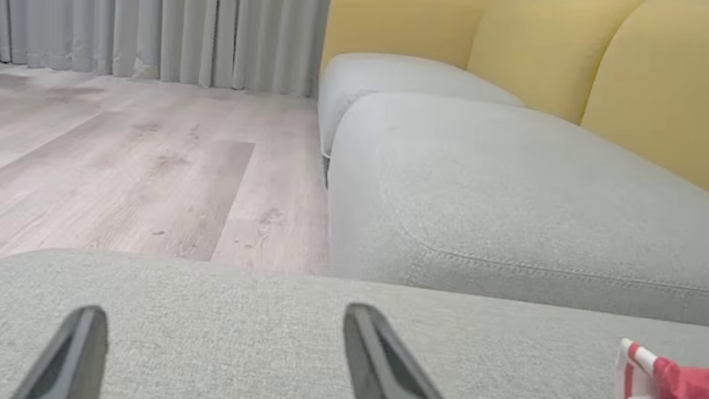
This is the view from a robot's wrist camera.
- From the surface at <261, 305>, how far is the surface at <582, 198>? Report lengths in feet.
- Roughly 2 feet.
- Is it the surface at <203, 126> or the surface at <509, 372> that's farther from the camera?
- Farther: the surface at <203, 126>
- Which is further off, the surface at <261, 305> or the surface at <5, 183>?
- That would be the surface at <5, 183>.
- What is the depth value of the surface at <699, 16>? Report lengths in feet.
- The depth is 4 feet.
